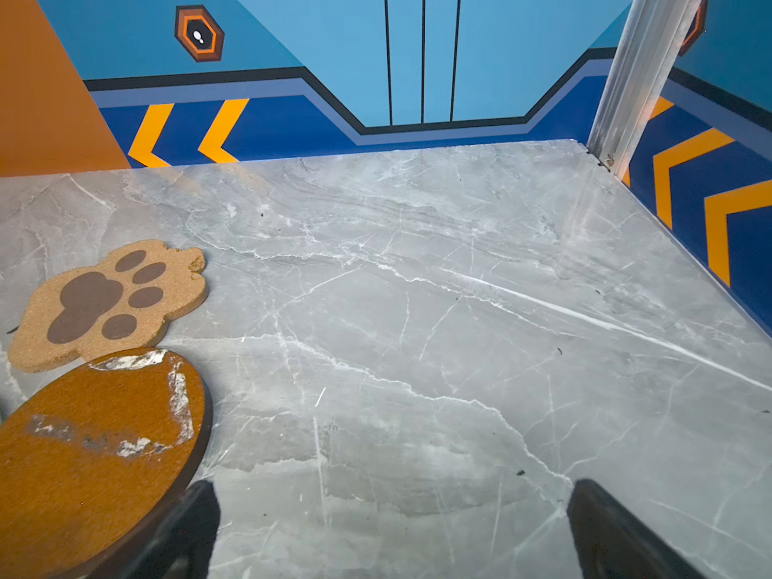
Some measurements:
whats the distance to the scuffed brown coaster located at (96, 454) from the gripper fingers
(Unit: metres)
0.172 metres.

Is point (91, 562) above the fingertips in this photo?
No.

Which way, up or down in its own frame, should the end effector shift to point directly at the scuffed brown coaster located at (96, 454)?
Down.

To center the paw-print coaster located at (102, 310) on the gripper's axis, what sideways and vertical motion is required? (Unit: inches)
8.1 inches left and 1.1 inches down.

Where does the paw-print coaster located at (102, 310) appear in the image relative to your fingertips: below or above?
Above.

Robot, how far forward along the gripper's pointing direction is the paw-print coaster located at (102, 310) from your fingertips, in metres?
0.155 metres.

